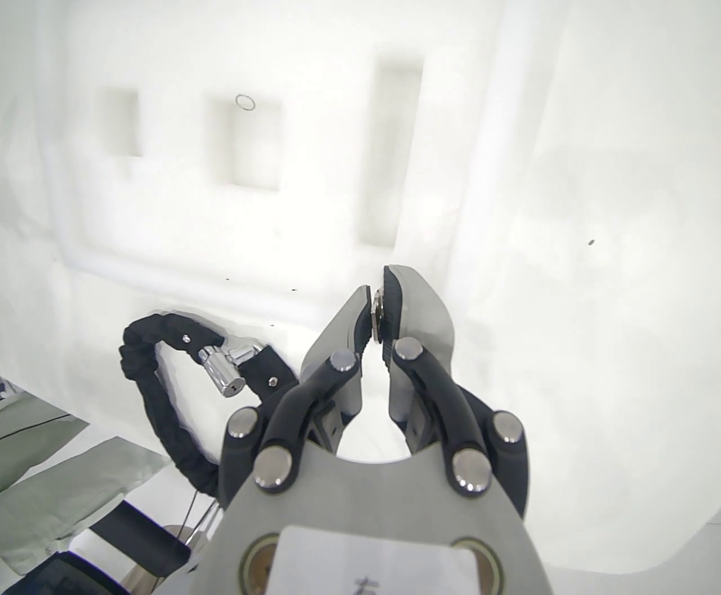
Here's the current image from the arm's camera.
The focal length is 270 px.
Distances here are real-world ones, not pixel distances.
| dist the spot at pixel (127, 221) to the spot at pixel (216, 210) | 85 mm |
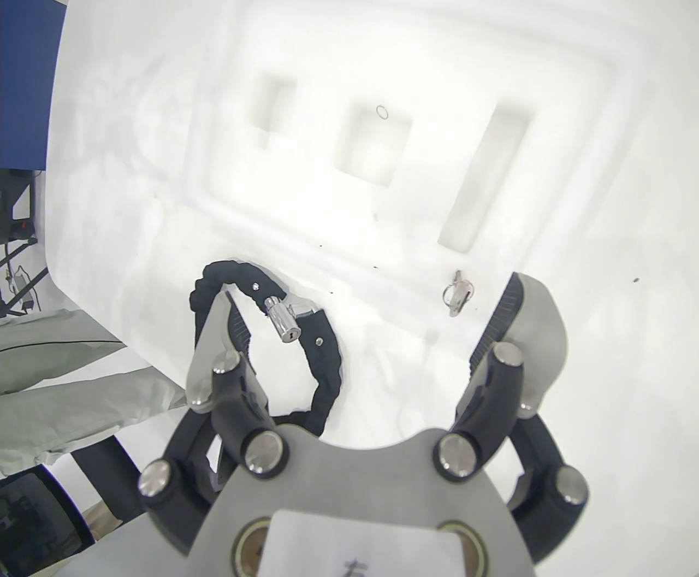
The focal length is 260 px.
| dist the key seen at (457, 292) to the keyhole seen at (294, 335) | 138 mm |
